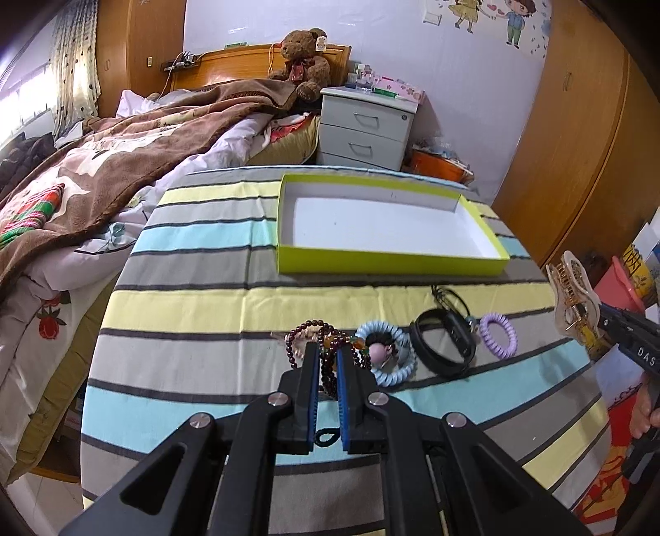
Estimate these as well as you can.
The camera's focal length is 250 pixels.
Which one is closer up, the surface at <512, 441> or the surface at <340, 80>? the surface at <512, 441>
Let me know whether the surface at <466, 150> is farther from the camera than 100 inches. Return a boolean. false
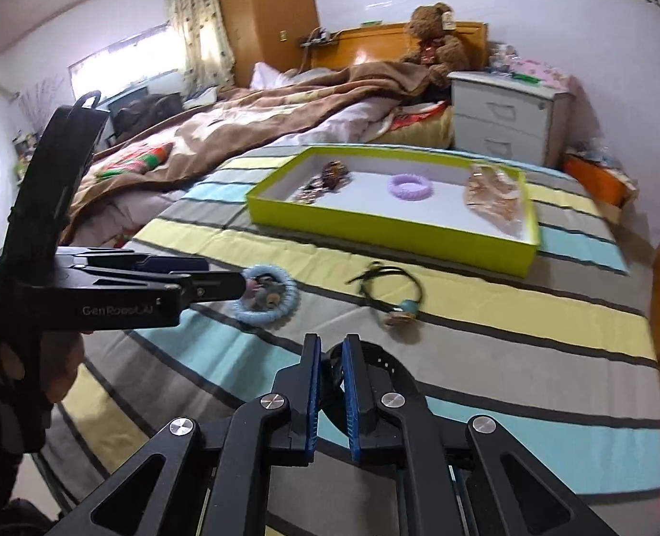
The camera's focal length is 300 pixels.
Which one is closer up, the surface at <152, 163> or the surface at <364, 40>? the surface at <152, 163>
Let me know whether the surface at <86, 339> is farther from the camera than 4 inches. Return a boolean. true
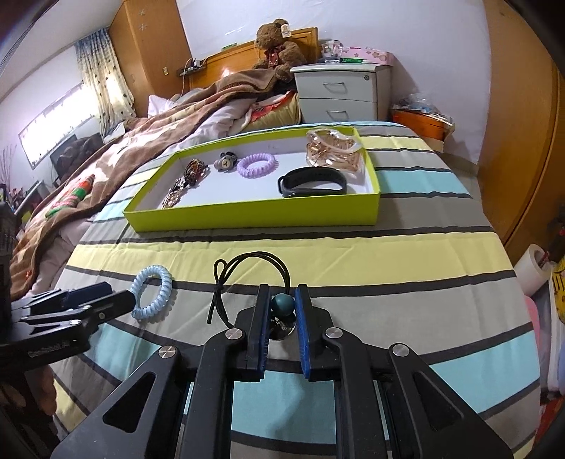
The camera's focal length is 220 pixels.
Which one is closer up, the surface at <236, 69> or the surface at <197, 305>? the surface at <197, 305>
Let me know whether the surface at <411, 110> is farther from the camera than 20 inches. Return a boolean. true
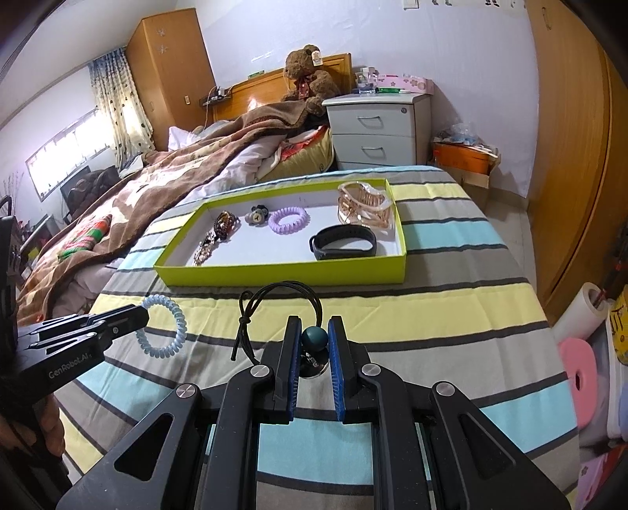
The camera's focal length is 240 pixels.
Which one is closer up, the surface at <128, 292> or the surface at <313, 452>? the surface at <313, 452>
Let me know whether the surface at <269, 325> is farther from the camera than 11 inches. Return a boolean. false
